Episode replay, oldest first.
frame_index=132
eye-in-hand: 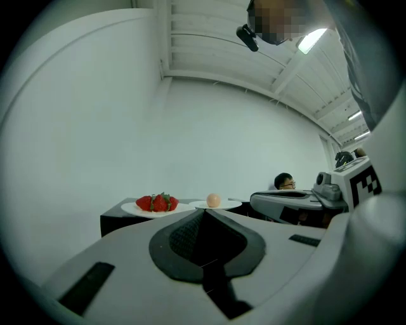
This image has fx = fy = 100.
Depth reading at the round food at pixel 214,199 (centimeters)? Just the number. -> 24.7
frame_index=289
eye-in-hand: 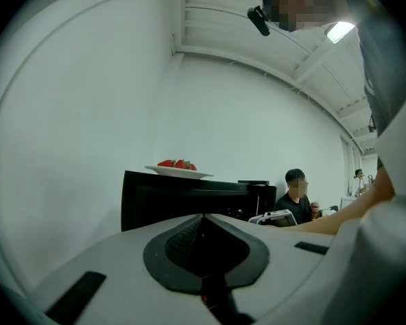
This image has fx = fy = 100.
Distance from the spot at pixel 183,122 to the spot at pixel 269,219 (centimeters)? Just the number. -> 99.9
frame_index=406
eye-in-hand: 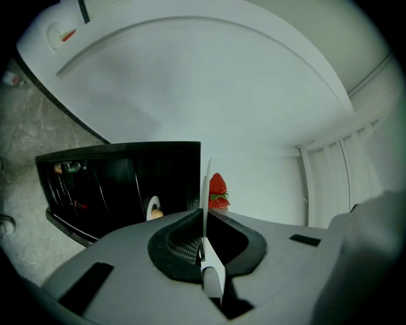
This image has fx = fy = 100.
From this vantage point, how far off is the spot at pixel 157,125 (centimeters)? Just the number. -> 71.1
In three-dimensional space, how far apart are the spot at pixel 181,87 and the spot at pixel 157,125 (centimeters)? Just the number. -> 40.1
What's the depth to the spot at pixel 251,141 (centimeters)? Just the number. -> 99.1
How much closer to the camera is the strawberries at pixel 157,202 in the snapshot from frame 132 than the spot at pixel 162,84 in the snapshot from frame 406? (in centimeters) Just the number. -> 21.4
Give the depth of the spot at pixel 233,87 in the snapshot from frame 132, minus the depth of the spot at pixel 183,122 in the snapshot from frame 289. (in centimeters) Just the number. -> 41.2
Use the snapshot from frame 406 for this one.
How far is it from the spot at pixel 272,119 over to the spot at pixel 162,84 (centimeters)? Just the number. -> 78.6
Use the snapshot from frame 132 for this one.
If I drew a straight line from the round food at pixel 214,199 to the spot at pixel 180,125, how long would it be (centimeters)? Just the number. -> 98.9
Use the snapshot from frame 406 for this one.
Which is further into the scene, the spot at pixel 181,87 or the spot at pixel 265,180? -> spot at pixel 265,180
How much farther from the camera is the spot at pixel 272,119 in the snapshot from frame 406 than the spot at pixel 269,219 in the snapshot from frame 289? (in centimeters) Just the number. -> 42.9
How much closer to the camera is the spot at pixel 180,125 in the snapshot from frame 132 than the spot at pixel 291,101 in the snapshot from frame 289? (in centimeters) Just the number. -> 20.3
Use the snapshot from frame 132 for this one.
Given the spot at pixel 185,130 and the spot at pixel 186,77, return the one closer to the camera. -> spot at pixel 185,130
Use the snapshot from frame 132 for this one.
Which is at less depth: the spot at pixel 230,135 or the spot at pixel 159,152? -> spot at pixel 159,152
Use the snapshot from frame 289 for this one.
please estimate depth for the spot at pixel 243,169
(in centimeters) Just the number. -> 99.7
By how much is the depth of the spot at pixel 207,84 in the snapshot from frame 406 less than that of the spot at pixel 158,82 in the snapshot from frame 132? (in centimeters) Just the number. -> 60.6
